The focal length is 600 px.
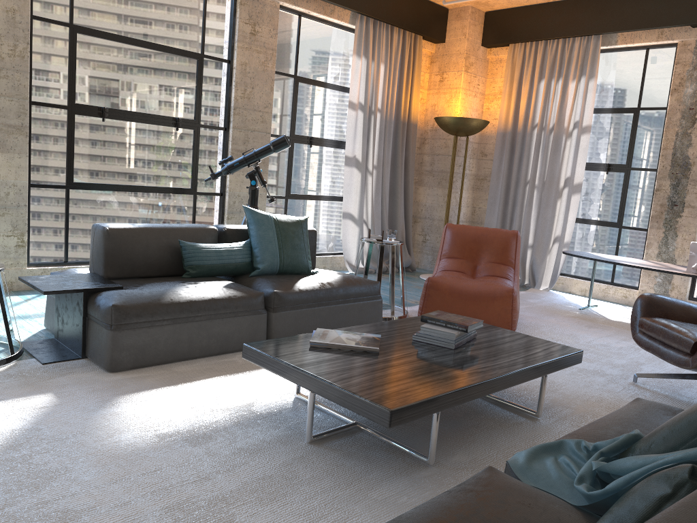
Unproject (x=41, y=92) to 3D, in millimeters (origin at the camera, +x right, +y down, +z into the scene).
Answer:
(-2350, -1296, 4626)

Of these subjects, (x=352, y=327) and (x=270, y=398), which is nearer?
(x=270, y=398)

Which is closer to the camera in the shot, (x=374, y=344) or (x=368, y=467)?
(x=368, y=467)

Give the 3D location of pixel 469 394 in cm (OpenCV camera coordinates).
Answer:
(48, 53, 242)

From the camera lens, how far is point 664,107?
617 cm

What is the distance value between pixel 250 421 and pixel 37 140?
3.26 meters

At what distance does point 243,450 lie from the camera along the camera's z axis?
236 centimetres

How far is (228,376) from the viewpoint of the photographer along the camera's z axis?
3169 millimetres

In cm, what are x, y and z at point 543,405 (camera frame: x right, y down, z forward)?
(95, 70, 295)

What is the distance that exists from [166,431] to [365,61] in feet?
16.9

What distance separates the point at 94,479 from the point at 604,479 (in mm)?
1619

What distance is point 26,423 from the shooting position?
7.94 ft

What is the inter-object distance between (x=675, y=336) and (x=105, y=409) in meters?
2.90

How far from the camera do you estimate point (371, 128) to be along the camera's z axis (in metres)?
6.77

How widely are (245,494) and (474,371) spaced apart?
110 cm

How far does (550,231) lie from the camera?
669cm

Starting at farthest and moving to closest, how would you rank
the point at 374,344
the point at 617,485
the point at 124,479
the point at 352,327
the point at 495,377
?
the point at 352,327 > the point at 374,344 > the point at 495,377 > the point at 124,479 > the point at 617,485

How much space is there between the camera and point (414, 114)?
7286 millimetres

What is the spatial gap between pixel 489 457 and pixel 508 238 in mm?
2996

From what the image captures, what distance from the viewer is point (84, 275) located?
3.53 m

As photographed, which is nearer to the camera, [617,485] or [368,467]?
[617,485]

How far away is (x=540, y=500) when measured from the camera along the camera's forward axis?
1.42 m

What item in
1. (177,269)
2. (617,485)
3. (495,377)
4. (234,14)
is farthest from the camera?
(234,14)
